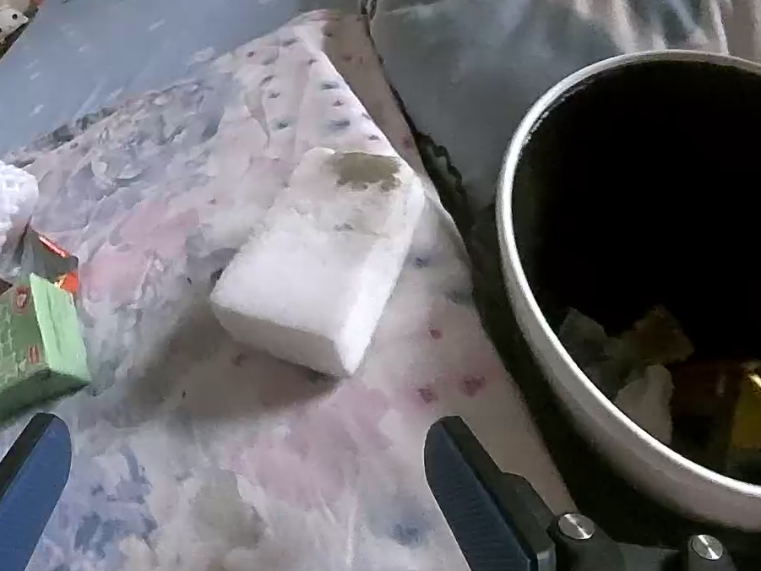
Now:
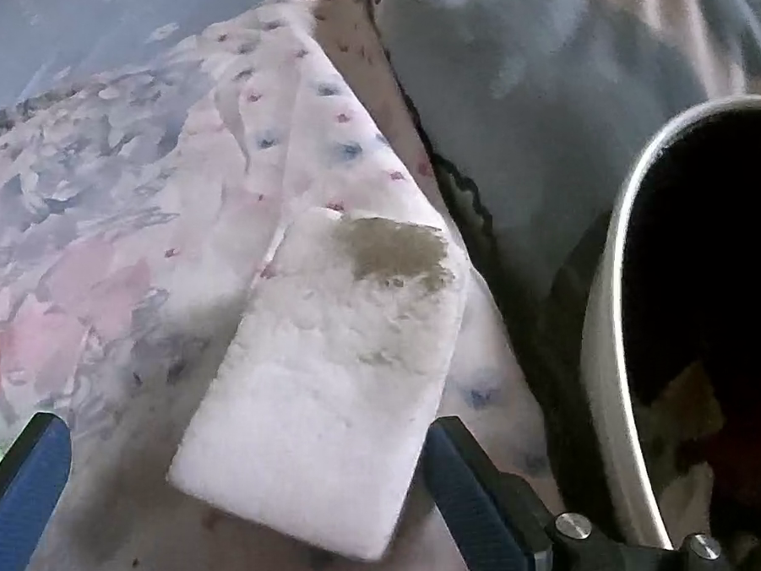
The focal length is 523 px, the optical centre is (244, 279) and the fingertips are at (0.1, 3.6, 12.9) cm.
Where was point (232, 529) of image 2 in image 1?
[253, 362]
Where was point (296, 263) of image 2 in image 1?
[299, 179]
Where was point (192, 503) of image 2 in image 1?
[226, 346]
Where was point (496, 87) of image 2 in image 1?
[454, 74]
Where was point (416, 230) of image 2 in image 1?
[380, 158]
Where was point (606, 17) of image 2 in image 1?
[543, 11]
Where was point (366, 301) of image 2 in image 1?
[343, 197]
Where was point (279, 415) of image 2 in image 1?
[283, 258]
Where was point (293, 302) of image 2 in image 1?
[296, 199]
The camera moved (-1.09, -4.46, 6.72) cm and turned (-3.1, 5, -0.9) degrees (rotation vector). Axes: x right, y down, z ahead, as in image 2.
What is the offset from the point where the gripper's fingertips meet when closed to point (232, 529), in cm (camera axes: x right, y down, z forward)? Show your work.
Same point in image 1: (253, 362)
Lens distortion: too large to triangulate
Depth: about 12.4 cm
Right of the camera: about -0.3 cm
Down from the camera: about 6.5 cm
Offset = (right, down, depth) - fingertips = (-0.3, 6.5, 12.4) - (0.1, 3.6, 12.9) = (-0.4, 2.9, -0.5) cm
Between the fingers? no
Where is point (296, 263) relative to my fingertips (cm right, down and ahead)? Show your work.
Same point in image 1: (299, 179)
Lens distortion: small
Without the rotation = (299, 179) rotated by (3.1, -5, 0.9) degrees = (255, 150)
Shift in y = 150 - 263 = -113 px
Pixels from centre = 150 - 279 = -129 px
Depth = (focal length * move down - pixels from centre * move ahead) / shift = (523 * (-4.46) - (-129) * 6.72) / (-113) = (-2332.58 - (-866.88)) / (-113) = -1465.7 / (-113) = 13.0 cm
Right of the camera = (x - centre x) * depth / focal length = (296 - 244) * 13.0 / 523 = 1.3 cm
Down from the camera = (y - centre y) * depth / focal length = (263 - 279) * 13.0 / 523 = -0.4 cm
Offset = (right, down, depth) - fingertips = (1.3, -0.4, 13.0) - (0.1, 3.6, 12.9) = (1.2, -4.0, 0.1) cm
Between the fingers? no
